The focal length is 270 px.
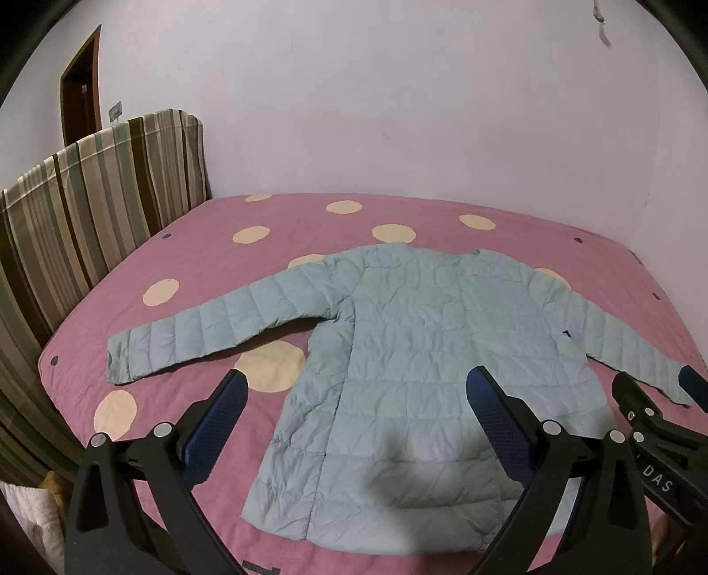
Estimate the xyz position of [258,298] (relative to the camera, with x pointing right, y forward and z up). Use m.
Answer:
(-0.167, 0.442, -0.012)

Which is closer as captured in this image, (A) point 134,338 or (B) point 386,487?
(B) point 386,487

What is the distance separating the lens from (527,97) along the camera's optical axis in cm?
54.2

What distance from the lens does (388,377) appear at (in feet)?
1.041

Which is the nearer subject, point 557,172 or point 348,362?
point 348,362

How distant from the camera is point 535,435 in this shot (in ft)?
0.203

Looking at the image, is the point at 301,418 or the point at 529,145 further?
the point at 529,145

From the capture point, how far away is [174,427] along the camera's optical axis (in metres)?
0.065

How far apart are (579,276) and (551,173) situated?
1.319 ft

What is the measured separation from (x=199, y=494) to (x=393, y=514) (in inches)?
8.42

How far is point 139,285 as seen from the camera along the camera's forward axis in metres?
0.534

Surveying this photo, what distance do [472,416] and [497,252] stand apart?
1.379ft

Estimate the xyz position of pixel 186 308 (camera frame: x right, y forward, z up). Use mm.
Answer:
(-339, 464, -35)

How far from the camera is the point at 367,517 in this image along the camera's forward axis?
18.5cm

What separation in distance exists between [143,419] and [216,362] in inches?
6.16

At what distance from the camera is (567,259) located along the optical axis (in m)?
0.575

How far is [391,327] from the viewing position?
0.385m
